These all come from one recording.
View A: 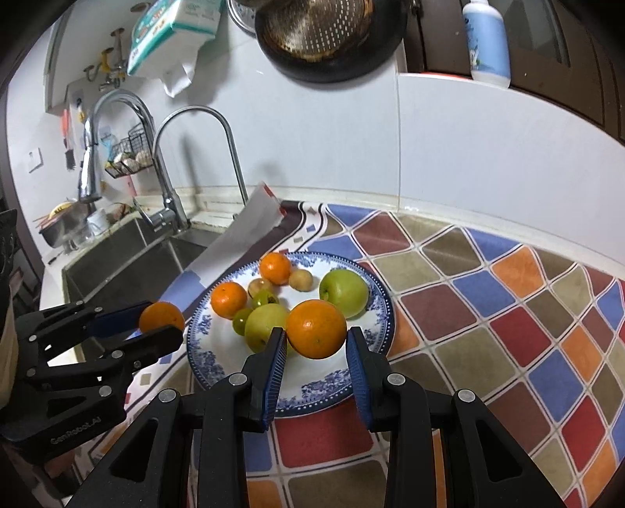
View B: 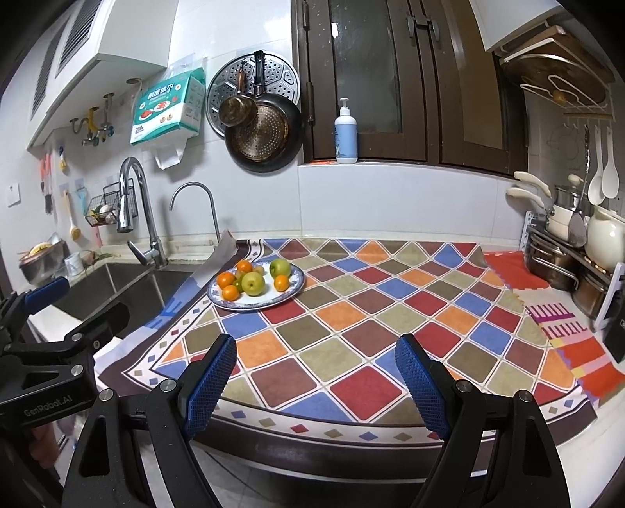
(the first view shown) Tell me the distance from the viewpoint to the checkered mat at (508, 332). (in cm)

19.1 cm

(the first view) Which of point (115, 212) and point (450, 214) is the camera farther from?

Point (115, 212)

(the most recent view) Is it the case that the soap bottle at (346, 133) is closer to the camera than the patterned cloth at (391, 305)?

No

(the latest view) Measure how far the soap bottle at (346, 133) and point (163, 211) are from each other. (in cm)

67.3 cm

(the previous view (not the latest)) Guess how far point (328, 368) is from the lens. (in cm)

19.4 cm

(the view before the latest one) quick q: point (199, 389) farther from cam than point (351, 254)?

No

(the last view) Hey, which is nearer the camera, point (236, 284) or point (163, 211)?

Point (236, 284)

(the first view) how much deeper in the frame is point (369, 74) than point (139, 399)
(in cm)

6.6 cm

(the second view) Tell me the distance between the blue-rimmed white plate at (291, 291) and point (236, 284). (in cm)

12.1 cm

